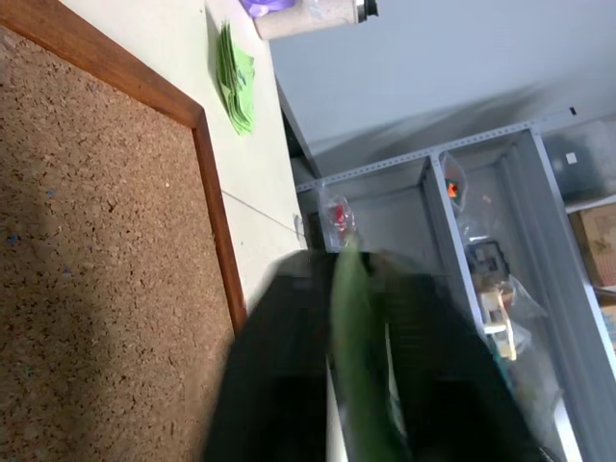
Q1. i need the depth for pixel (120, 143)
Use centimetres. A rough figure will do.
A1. Relative to the camera, pixel (120, 143) sits at a depth of 15 centimetres.

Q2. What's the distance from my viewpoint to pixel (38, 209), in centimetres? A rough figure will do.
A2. Pixel (38, 209) sits 11 centimetres from the camera.

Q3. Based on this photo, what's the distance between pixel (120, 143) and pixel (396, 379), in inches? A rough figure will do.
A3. distance from pixel (120, 143) to pixel (396, 379) is roughly 5 inches

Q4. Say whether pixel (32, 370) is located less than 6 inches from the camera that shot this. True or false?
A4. True

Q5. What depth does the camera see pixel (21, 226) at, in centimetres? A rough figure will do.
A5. Along the camera's viewing axis, pixel (21, 226) is 10 centimetres out.

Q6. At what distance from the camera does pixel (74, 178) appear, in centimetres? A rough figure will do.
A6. The distance from the camera to pixel (74, 178) is 12 centimetres.

